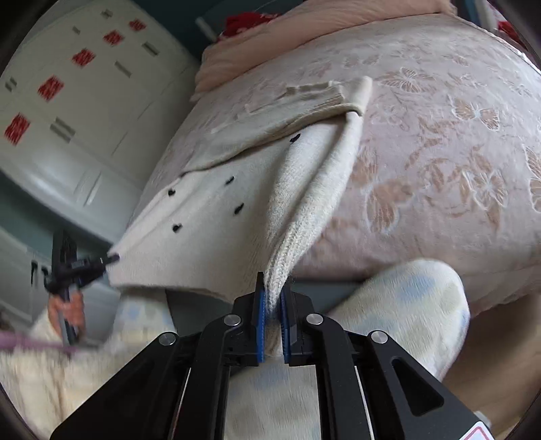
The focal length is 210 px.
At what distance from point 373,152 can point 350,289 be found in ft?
0.649

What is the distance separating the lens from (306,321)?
0.248ft

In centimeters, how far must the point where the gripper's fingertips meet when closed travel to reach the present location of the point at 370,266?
14.5

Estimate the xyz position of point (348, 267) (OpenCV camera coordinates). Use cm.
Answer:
(9.2, 4.5, 23.4)

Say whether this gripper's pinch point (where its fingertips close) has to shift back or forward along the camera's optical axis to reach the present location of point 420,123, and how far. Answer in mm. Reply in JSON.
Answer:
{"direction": "forward", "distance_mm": 108}

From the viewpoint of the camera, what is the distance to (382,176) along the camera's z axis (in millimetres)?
246

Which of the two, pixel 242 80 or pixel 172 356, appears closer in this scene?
pixel 172 356

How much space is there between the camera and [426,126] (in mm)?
229

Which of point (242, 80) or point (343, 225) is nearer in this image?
point (343, 225)

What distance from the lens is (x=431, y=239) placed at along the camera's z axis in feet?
0.597

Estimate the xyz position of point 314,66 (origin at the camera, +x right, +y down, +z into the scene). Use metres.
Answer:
(0.142, -0.524, 0.513)

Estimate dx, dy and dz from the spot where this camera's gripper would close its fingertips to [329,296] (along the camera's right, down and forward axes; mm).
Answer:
(70, 43, 107)

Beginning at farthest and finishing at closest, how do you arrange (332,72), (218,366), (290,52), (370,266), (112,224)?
(112,224) > (290,52) > (332,72) > (370,266) > (218,366)

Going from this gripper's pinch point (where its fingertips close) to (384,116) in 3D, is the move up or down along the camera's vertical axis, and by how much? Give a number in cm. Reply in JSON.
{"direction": "up", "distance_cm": 23.2}

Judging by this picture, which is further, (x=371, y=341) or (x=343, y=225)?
(x=343, y=225)

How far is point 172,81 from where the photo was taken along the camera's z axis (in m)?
1.378

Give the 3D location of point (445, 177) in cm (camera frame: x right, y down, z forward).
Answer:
(22.0, -6.5, 19.0)

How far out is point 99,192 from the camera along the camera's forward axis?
103.9 cm

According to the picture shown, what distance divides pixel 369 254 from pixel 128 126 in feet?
5.535

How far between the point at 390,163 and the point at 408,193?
2.21 inches

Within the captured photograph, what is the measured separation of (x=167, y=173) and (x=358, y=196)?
76.3cm

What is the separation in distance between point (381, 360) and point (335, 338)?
1.9cm

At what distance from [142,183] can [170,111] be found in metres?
0.680

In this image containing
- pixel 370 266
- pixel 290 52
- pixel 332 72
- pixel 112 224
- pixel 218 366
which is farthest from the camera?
pixel 112 224

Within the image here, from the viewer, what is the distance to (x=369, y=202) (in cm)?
24.5

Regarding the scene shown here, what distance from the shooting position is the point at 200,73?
1022mm

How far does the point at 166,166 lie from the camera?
0.826 metres
